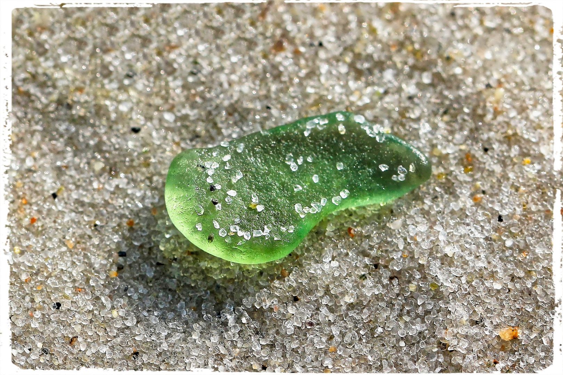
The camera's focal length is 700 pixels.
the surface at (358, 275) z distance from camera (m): 0.056
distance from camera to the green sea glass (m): 0.054
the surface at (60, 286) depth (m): 0.056
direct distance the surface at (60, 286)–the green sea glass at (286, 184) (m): 0.020
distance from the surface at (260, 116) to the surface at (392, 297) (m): 0.019
